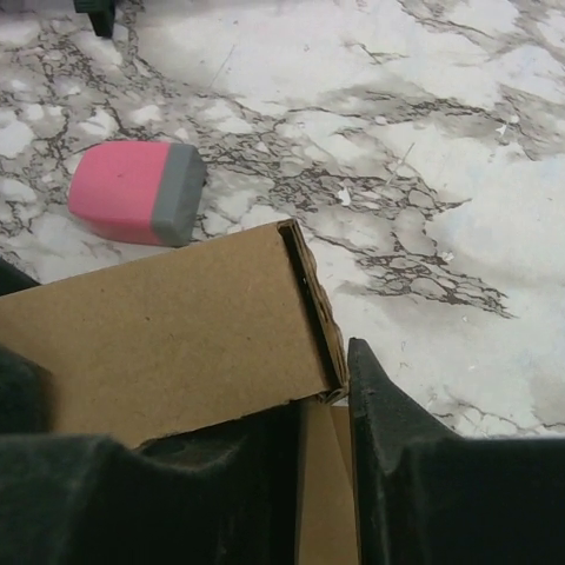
**Question:** Looking at this image, is the pink eraser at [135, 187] too wide for a gripper whose fingers open to 2 centimetres? Format: JSON
**Answer:** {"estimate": true}

**Question:** Down or up in the picture: which way must the box at [185, 338] go to end up at the pink eraser? Format: JSON
**Answer:** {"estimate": "up"}

**Question:** How does the pink eraser compare with the box at [185, 338] in distance from the camera? Answer farther or closer. Format: JSON
**Answer:** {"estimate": "farther"}

